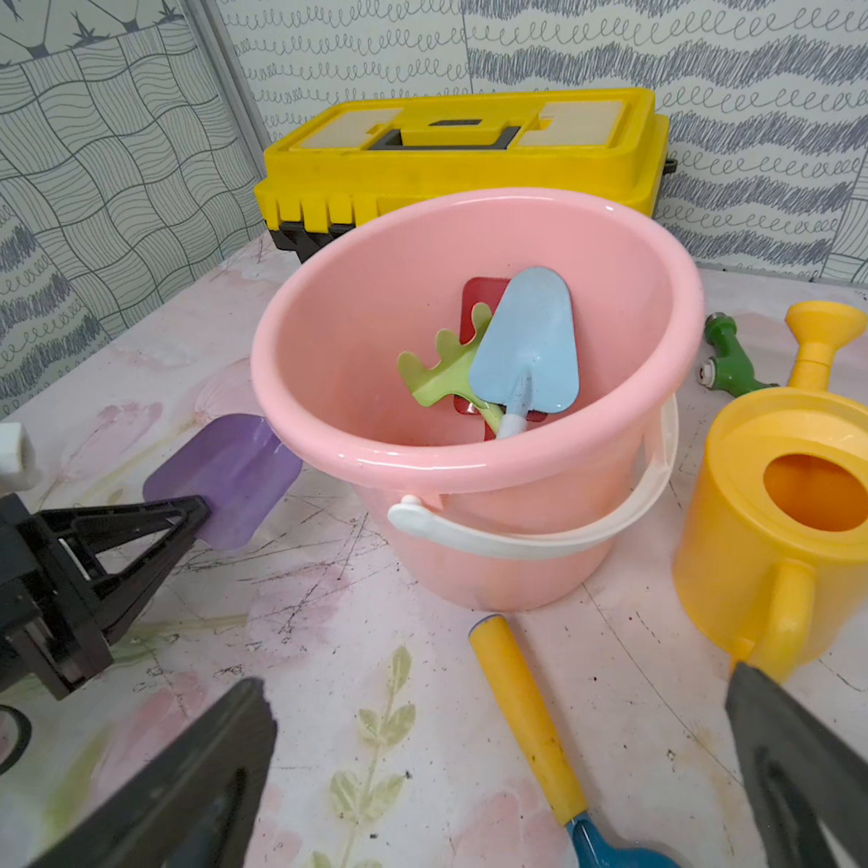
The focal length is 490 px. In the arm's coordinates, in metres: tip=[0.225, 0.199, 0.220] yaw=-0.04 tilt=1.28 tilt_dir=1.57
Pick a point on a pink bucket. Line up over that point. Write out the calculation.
Pink bucket: at (503, 516)
Going straight down, the gripper lands at: (545, 867)
Offset right in the image ≈ -0.005 m
Offset up in the image ≈ 0.085 m
Image right, in the arm's axes = (cos(yaw), sin(yaw)) = (cos(-0.04), sin(-0.04)) = (0.999, -0.040)
Image up, in the arm's axes = (-sin(yaw), cos(yaw)) = (0.040, 0.999)
Move = offset right · image right + offset up · image up = -0.005 · (0.999, -0.040) + 0.085 · (0.040, 0.999) = (-0.002, 0.085) m
New position = tip + move = (0.225, 0.199) + (-0.002, 0.085) = (0.223, 0.284) m
Distance to move = √((-0.002)² + 0.085²) = 0.085 m
Lined up already (within 0.02 m)? 0.085 ≥ 0.02, so no
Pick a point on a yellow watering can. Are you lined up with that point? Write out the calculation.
Yellow watering can: at (816, 495)
Going straight down, the gripper lands at: (545, 867)
Offset right in the image ≈ 0.144 m
Offset up in the image ≈ 0.118 m
Image right, in the arm's axes = (cos(yaw), sin(yaw)) = (cos(-0.04), sin(-0.04)) = (0.999, -0.040)
Image up, in the arm's axes = (-sin(yaw), cos(yaw)) = (0.040, 0.999)
Move = offset right · image right + offset up · image up = 0.144 · (0.999, -0.040) + 0.118 · (0.040, 0.999) = (0.149, 0.112) m
New position = tip + move = (0.225, 0.199) + (0.149, 0.112) = (0.374, 0.311) m
Distance to move = √(0.149² + 0.112²) = 0.186 m
Lined up (within 0.02 m)? 0.186 ≥ 0.02, so no
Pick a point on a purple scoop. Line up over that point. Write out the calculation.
Purple scoop: at (233, 465)
Going straight down, the gripper lands at: (545, 867)
Offset right in the image ≈ -0.189 m
Offset up in the image ≈ 0.179 m
Image right, in the arm's axes = (cos(yaw), sin(yaw)) = (cos(-0.04), sin(-0.04)) = (0.999, -0.040)
Image up, in the arm's axes = (-sin(yaw), cos(yaw)) = (0.040, 0.999)
Move = offset right · image right + offset up · image up = -0.189 · (0.999, -0.040) + 0.179 · (0.040, 0.999) = (-0.182, 0.186) m
New position = tip + move = (0.225, 0.199) + (-0.182, 0.186) = (0.043, 0.385) m
Distance to move = √((-0.182)² + 0.186²) = 0.260 m
Lined up already (within 0.02 m)? 0.260 ≥ 0.02, so no
